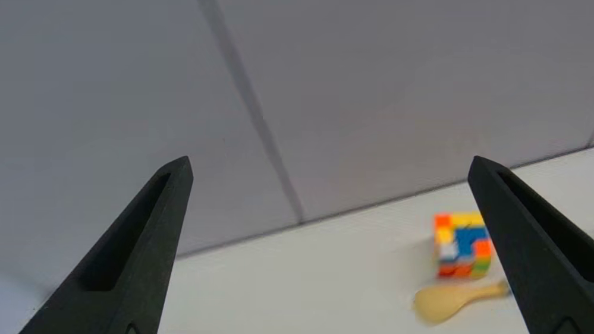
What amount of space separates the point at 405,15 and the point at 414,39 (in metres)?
0.028

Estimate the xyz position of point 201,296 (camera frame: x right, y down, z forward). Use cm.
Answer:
(-12.9, 17.7, 51.6)

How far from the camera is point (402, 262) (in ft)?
1.573

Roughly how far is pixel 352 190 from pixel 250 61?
0.776ft

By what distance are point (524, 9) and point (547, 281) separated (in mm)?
356

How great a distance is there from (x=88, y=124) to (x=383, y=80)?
0.292 meters

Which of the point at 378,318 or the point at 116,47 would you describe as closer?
the point at 116,47

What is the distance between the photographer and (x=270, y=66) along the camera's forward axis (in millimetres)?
359

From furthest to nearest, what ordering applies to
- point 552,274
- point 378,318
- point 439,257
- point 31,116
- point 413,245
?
1. point 413,245
2. point 378,318
3. point 439,257
4. point 31,116
5. point 552,274

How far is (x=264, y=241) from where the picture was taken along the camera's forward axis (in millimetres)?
550

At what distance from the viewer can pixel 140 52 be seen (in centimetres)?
33.0

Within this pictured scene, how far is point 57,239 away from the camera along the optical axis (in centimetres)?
49.3

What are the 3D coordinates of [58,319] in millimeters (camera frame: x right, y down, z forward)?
(-41, 27, 66)

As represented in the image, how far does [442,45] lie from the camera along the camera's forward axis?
367 mm

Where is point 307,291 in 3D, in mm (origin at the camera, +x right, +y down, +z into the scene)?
(13, 160, 485)

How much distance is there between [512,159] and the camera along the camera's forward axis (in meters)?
0.518

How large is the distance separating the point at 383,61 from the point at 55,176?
1.189ft

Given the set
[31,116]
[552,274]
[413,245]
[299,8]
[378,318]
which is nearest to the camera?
[552,274]

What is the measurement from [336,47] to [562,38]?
0.233 meters

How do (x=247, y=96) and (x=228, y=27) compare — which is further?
(x=247, y=96)

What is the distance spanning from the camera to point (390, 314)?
0.441 metres

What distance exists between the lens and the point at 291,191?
0.496 meters

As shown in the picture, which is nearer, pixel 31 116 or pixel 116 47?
pixel 116 47
